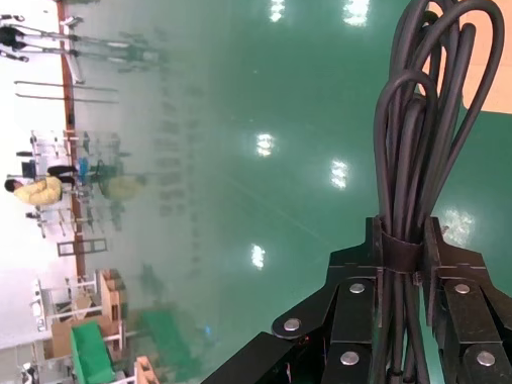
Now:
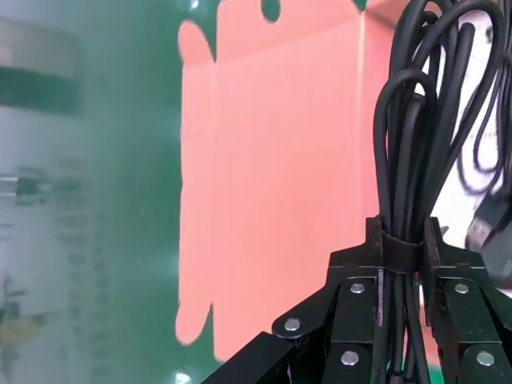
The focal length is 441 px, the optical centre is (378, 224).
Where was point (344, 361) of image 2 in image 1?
on the gripper
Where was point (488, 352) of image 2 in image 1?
on the gripper
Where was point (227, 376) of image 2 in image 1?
on the gripper
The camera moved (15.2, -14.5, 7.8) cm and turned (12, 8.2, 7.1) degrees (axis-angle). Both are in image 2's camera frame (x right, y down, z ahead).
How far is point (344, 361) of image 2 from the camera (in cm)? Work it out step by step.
Same point in image 1: it moves with the camera, so can't triangulate
Depth by eye ≈ 9.4 cm
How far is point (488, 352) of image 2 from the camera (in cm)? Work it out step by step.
Same point in image 1: it moves with the camera, so can't triangulate
Depth by eye ≈ 9.5 cm
